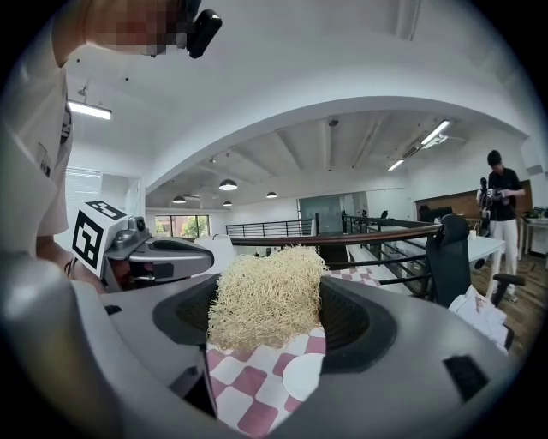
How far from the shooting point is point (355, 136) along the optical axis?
3.349 metres

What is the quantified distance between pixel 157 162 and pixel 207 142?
188.1 centimetres

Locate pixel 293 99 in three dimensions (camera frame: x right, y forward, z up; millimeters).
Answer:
(222, 1000, 1129)

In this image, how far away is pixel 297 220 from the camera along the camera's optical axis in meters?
6.566

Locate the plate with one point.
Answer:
(303, 375)

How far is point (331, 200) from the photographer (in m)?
6.219

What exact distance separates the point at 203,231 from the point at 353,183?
880.7 centimetres

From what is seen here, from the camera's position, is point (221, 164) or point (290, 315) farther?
point (221, 164)

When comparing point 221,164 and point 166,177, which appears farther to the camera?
point 221,164

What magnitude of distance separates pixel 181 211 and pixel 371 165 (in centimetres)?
945.5

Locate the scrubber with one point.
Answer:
[266,297]

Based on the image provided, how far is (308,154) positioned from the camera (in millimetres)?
4744

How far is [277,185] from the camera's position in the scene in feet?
22.057

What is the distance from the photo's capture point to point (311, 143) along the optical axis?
4001 millimetres

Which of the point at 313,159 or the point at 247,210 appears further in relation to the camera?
the point at 247,210

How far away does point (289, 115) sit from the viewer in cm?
107.3

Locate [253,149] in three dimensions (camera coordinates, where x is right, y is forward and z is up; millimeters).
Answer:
(-601, 4181, 2303)

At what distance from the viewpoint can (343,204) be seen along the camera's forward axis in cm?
608.0

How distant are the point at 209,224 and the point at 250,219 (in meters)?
2.632
